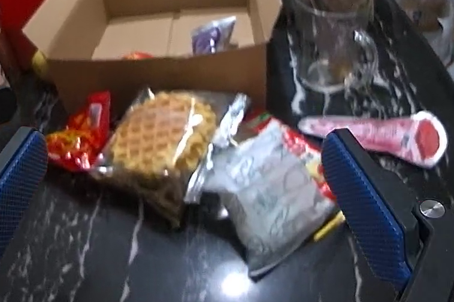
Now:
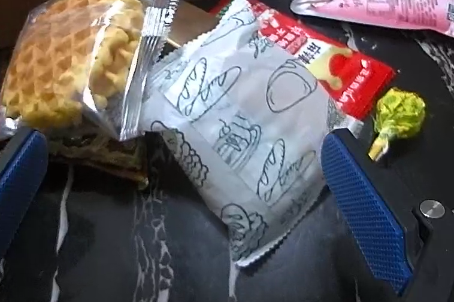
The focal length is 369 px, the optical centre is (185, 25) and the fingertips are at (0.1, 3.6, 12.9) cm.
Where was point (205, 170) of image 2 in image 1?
[245, 216]
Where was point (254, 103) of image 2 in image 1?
[276, 184]
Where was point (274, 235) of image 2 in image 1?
[274, 260]
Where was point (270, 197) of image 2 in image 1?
[276, 236]
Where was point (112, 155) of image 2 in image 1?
[165, 202]
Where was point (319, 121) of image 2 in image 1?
[309, 198]
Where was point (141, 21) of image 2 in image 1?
[213, 132]
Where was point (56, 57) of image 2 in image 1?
[157, 138]
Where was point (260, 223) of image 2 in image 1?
[268, 250]
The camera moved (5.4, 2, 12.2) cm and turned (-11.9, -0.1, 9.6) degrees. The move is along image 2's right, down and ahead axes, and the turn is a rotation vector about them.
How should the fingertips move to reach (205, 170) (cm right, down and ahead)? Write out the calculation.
Same point in image 1: (245, 216)
Lens distortion: too large to triangulate
Depth ≈ 14.0 cm
Right of the camera ≈ 0.8 cm
Down from the camera ≈ 5.8 cm
Offset = (right, down, depth) - fingertips = (0.8, 5.8, 14.0) - (0.1, 3.6, 12.9) = (0.7, 2.2, 1.1) cm
Between the fingers? no
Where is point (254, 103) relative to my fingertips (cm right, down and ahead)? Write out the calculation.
Same point in image 1: (276, 184)
Lens distortion: too large to triangulate
Depth ≈ 14.8 cm
Right of the camera = (x - centre x) * depth / focal length = (254 - 185) * 14.8 / 369 = 2.8 cm
Down from the camera = (y - centre y) * depth / focal length = (103 - 25) * 14.8 / 369 = 3.1 cm
Offset = (right, down, depth) - fingertips = (2.8, 3.1, 14.8) - (0.1, 3.6, 12.9) = (2.7, -0.5, 1.9) cm
Between the fingers? no
